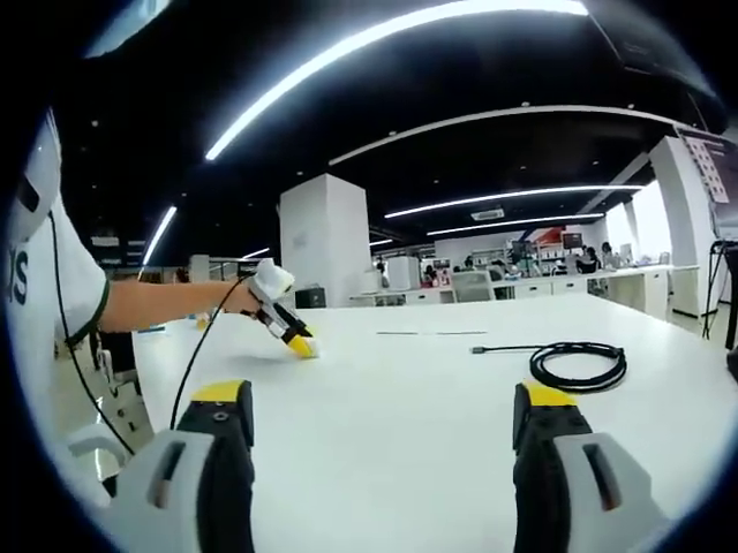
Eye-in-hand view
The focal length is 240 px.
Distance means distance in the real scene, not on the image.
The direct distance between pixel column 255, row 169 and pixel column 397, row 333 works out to 3.44 m.
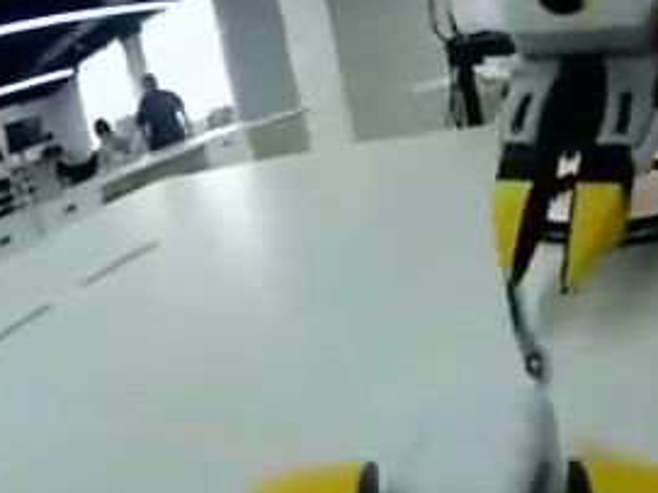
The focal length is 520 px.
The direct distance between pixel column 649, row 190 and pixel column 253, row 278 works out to 0.31 m.
